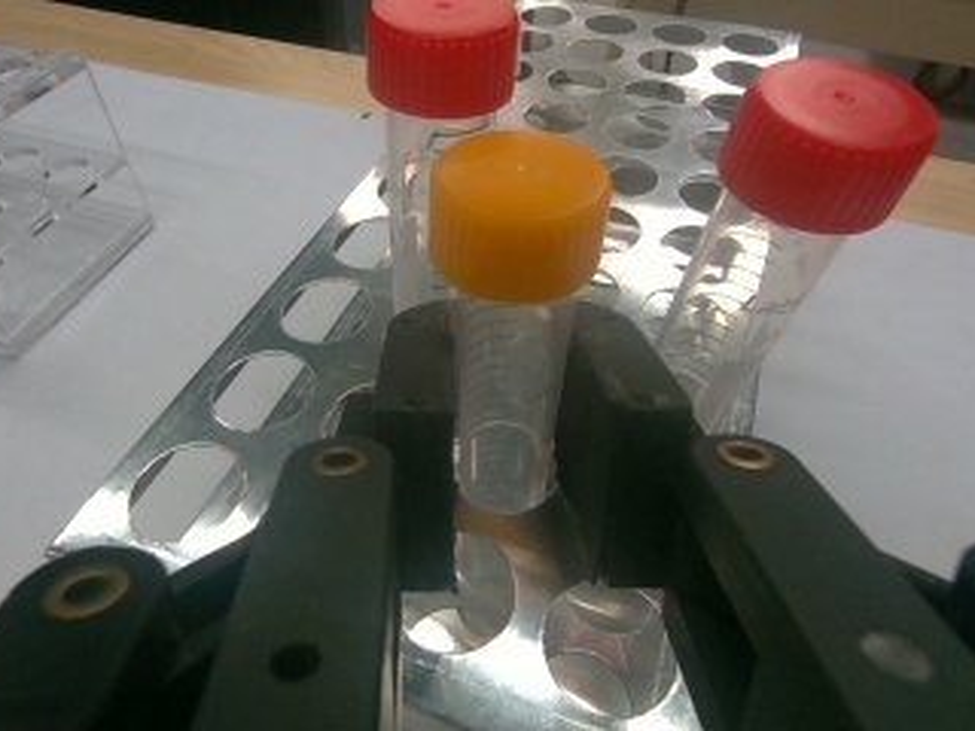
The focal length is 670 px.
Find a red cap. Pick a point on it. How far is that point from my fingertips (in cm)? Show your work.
Where the fingertips would meet: at (508, 404), depth ≈ 11.2 cm
Red cap: at (830, 135), depth ≈ 6.9 cm
Forward = object depth - fingertip depth = 6.9 - 11.2 = -4.3 cm
Right of the fingertips ≈ 3.1 cm
Down from the fingertips ≈ -3.1 cm
Total distance = sqrt(forward^2 + right^2 + down^2) = sqrt((-4.3)^2 + 3.1^2 + (-3.1)^2) = 6.1 cm
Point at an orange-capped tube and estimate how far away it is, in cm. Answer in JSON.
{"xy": [522, 181], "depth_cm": 6.4}
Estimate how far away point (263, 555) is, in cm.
5.8
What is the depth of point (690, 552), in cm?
7.6
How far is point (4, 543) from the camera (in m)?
0.183
